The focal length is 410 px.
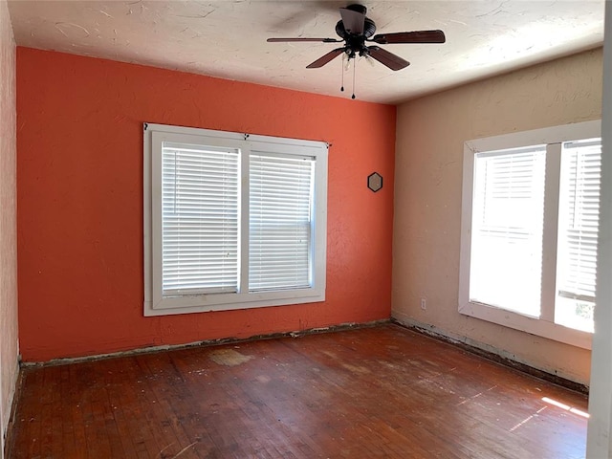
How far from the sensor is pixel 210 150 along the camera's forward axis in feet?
13.1

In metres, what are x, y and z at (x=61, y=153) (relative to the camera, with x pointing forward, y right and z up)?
(3.44, -2.03, 0.63)

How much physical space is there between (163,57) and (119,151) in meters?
0.90

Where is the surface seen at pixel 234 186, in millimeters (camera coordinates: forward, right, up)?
(4141, -714, 426)

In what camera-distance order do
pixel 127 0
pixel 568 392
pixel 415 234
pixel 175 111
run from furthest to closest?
pixel 415 234 > pixel 175 111 > pixel 568 392 > pixel 127 0

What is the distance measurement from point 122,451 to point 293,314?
243cm

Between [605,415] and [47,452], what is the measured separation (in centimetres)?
262

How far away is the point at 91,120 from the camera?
3.54 m

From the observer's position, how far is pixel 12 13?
2.70m

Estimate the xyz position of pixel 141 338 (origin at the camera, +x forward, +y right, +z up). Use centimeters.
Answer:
(381, -152, -101)

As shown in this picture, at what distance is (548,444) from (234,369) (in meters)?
2.31

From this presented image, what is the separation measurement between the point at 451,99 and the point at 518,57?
3.22ft

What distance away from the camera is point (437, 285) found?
450cm

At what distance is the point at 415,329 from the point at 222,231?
247cm

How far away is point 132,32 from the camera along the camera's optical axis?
9.80 ft

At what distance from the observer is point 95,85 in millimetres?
3545

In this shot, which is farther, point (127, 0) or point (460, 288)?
point (460, 288)

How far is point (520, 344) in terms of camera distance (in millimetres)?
3668

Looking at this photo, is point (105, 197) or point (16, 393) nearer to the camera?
point (16, 393)

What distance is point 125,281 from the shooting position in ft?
12.2

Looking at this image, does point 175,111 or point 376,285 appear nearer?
point 175,111

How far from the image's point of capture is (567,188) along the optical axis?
329cm

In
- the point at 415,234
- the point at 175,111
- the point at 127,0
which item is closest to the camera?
the point at 127,0
